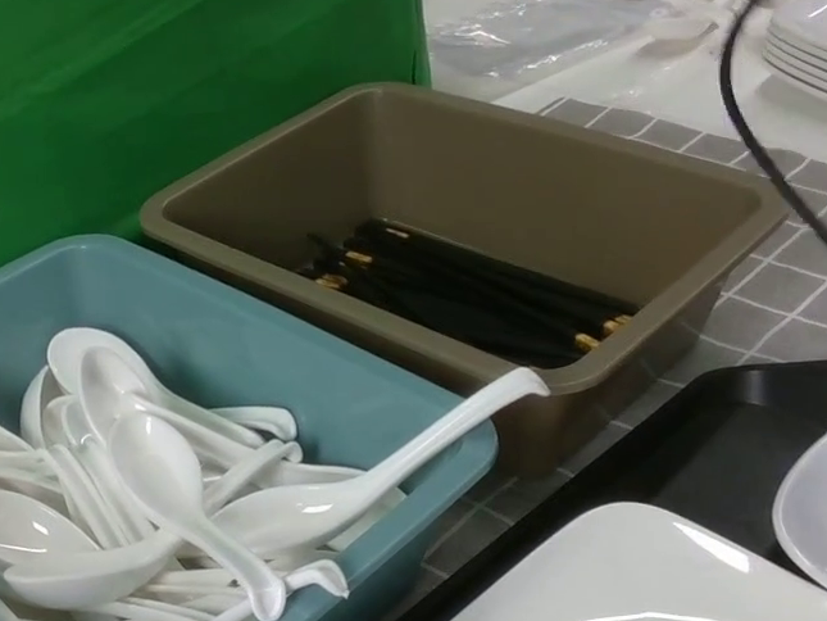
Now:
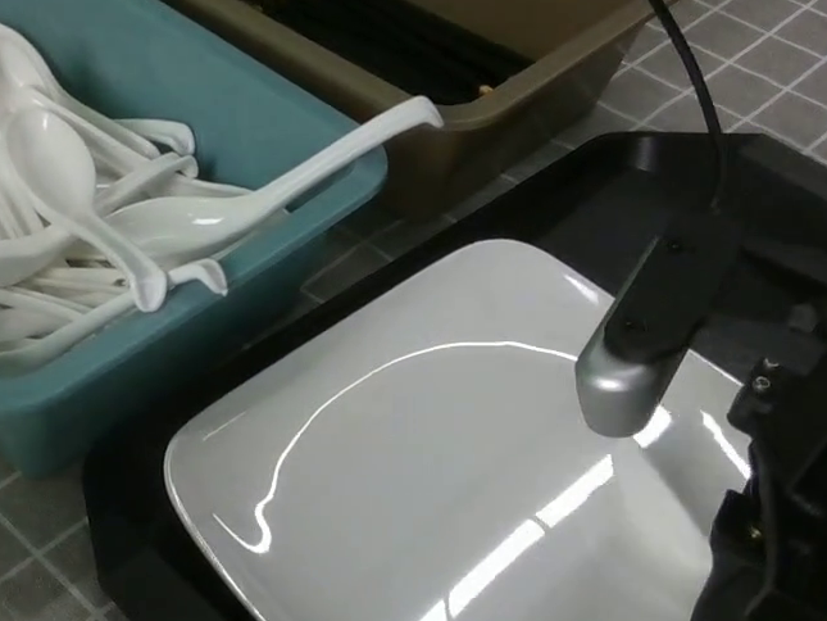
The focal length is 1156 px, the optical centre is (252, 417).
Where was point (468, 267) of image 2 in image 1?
[594, 534]
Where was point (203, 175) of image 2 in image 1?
[308, 458]
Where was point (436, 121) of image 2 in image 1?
[542, 390]
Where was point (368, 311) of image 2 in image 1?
[496, 587]
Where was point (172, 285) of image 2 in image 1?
[290, 591]
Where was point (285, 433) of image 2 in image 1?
out of view
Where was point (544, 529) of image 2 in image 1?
out of view
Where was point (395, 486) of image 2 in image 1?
out of view
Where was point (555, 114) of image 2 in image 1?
[660, 356]
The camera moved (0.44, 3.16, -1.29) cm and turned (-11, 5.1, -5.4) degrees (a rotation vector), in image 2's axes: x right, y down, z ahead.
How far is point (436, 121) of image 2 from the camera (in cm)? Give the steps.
In image 1: (542, 390)
Lens distortion: small
With the camera's turn undone = (542, 390) rotated by (11, -5.1, 5.4) degrees = (451, 190)
Shift in y = 190 - 121 = 69 px
Pixels from centre = 190 - 417 = -227 px
Depth = (focal length × move down - pixels from centre × move ahead) / shift = (1156 × 3.16 - (-227) × (-1.29)) / 69 = (3652.96 - 292.83) / 69 = 3360.13 / 69 = 48.7 cm
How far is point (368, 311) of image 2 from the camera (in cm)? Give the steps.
In image 1: (496, 587)
Lens distortion: small
With the camera's turn undone = (496, 587) rotated by (11, -5.1, 5.4) degrees = (382, 380)
Shift in y = 380 - 311 = 69 px
Pixels from centre = 380 - 417 = -37 px
Depth = (focal length × move down - pixels from centre × move ahead) / shift = (1156 × 3.16 - (-37) × (-1.29)) / 69 = (3652.96 - 47.73) / 69 = 3605.23 / 69 = 52.2 cm
